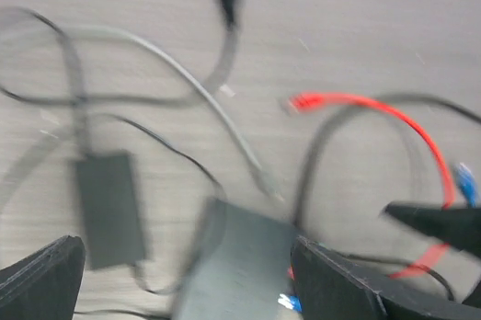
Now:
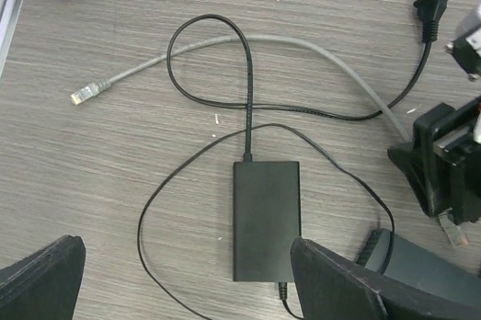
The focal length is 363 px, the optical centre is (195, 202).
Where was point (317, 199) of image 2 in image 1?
[155, 179]
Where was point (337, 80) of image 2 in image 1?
[156, 65]
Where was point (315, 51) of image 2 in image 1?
[132, 39]
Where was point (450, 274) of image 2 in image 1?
[267, 225]
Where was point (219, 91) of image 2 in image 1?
[42, 86]
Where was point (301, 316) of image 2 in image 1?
[156, 287]
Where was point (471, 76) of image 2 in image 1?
moved
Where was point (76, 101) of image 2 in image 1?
out of view
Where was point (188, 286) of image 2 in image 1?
hidden
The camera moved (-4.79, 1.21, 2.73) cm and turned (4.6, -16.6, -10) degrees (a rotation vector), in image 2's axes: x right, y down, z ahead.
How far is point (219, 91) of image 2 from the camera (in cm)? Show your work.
Same point in image 1: (42, 86)
Lens distortion: small
With the camera's turn undone = (42, 86) rotated by (-4.6, 16.6, 10) degrees = (174, 110)
Disparity in x = 174 − 219 = -45 px
Pixels from centre = 174 − 195 = -21 px
Depth = (focal length × move right − pixels from centre × move ahead) / disparity = (363 × (-4.79) − (-21) × 2.73) / (-45) = (-1738.77 − (-57.33)) / (-45) = -1681.44 / (-45) = 37.4 cm
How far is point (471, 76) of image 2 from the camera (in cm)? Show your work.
Same point in image 1: it moved, so can't triangulate
Depth by eye ≈ 19.7 cm
